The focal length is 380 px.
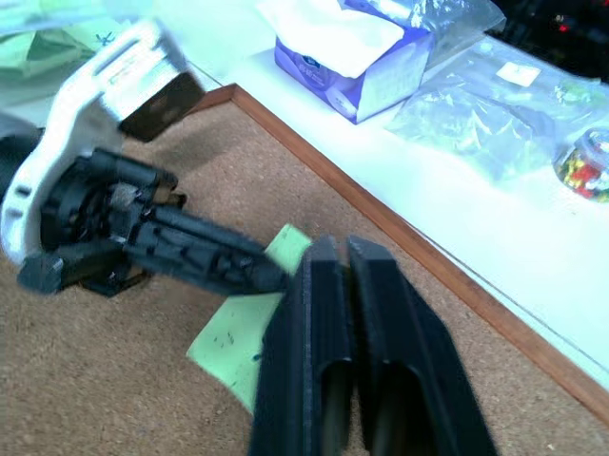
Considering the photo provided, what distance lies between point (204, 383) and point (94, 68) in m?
0.145

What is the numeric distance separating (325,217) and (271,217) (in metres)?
0.038

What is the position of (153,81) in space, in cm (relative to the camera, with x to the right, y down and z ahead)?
(-5.6, -5.7, 14.3)

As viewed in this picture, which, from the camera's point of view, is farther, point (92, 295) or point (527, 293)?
point (527, 293)

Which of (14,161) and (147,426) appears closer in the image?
(14,161)

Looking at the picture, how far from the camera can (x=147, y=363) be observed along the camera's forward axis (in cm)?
18.2

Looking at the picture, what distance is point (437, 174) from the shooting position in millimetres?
331

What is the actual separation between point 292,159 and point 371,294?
230 millimetres

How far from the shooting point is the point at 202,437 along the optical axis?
0.166 metres

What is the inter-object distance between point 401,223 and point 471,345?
0.089 m

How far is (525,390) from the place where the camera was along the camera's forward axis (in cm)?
20.1

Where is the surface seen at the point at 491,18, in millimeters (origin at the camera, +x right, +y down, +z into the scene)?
(234, -255, 449)

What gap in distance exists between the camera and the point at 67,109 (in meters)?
0.139

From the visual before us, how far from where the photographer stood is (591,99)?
0.396 metres

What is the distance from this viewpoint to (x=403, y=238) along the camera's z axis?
253 millimetres

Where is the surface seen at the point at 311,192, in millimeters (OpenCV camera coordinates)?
(9, -26, 272)

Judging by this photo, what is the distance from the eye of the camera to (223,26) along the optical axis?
454 millimetres

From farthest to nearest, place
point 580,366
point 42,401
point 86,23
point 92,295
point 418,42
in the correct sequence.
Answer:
1. point 86,23
2. point 418,42
3. point 580,366
4. point 92,295
5. point 42,401

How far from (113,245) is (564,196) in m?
0.367

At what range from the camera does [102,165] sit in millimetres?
148

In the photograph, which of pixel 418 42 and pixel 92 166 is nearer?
pixel 92 166

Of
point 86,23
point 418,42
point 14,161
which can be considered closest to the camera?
point 14,161

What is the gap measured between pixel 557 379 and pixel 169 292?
22.3cm
